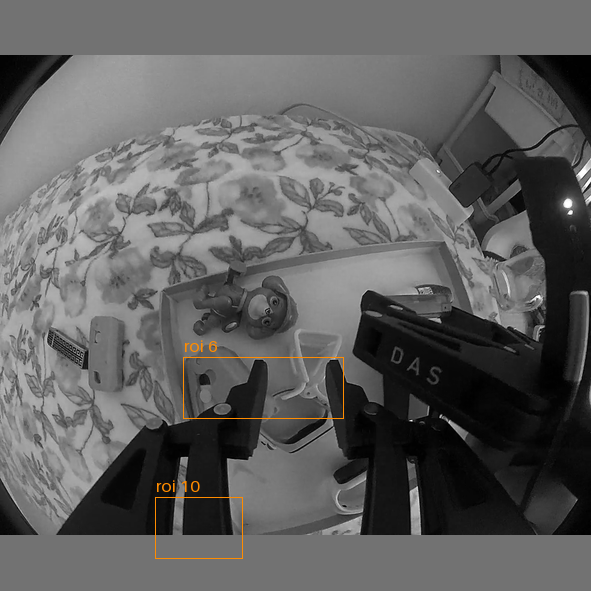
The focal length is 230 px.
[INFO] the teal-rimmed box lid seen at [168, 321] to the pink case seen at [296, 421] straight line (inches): 5.2
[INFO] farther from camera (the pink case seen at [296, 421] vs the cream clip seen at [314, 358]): pink case
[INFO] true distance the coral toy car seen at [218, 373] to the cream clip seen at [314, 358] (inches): 2.6
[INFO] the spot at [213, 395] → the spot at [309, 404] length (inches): 3.1
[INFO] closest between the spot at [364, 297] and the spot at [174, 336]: spot at [364, 297]
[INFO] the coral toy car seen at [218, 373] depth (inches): 5.8
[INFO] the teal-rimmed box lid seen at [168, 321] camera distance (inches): 6.4
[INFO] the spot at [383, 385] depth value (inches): 7.4
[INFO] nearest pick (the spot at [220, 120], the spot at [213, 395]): spot at [213, 395]
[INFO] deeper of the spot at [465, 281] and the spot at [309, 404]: spot at [465, 281]
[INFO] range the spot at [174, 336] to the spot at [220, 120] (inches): 13.5
